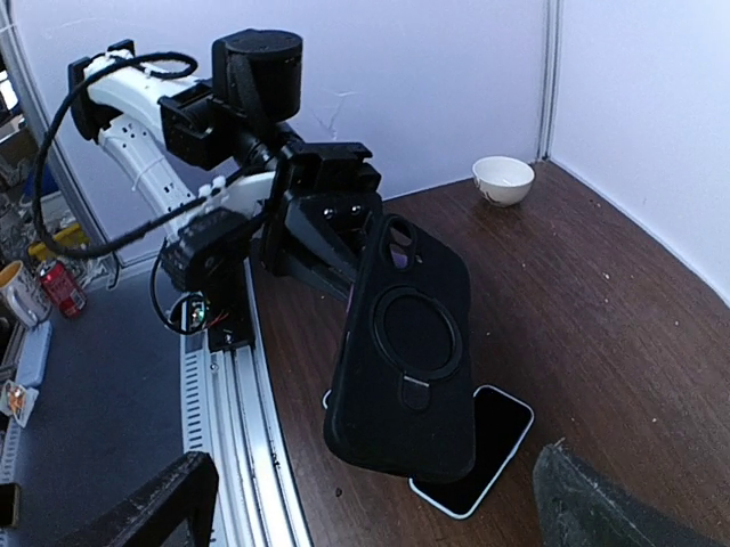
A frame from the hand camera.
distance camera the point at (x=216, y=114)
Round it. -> 11 in, roughly.
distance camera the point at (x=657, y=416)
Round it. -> 14 in, roughly.
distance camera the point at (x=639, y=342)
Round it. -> 17 in, roughly.
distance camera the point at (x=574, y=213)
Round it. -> 26 in, roughly.
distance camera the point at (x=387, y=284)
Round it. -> 8 in, roughly.
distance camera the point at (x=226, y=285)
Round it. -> 22 in, roughly.
